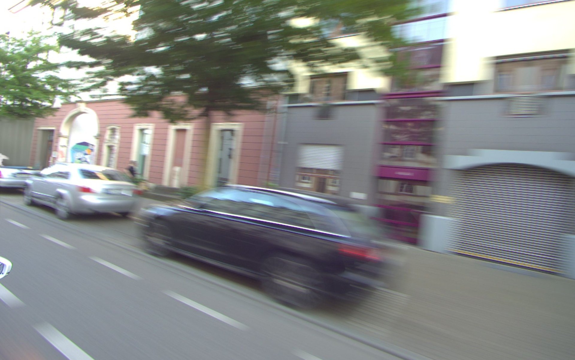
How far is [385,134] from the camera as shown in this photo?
1171 centimetres

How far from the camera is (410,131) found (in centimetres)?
1021

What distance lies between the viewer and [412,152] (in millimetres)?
11263

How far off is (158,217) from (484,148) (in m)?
8.84

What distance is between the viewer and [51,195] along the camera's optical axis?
25.8ft

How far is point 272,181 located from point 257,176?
0.86 meters

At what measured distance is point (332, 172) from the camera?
11.4m

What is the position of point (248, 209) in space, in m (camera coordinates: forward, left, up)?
(4.59, 0.63, -0.33)

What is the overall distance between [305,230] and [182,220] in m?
2.32

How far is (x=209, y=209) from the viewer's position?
5.25 meters

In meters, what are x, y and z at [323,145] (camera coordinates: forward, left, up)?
(11.31, -1.32, 1.55)

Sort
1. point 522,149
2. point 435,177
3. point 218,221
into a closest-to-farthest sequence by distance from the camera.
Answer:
1. point 218,221
2. point 522,149
3. point 435,177

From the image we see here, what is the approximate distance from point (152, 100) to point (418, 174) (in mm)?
8843

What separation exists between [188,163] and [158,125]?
3.40 metres

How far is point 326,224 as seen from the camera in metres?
3.96

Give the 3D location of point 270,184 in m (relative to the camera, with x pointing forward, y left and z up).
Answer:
(12.20, 0.75, 0.13)

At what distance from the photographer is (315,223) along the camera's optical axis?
13.2ft

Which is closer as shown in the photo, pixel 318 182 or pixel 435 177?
pixel 435 177

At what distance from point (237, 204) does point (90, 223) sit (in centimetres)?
528

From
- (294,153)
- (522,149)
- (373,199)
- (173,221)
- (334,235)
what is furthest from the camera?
(294,153)

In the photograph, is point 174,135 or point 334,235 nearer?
point 334,235

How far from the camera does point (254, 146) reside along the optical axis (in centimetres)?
1286

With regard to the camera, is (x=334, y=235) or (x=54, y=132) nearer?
(x=334, y=235)
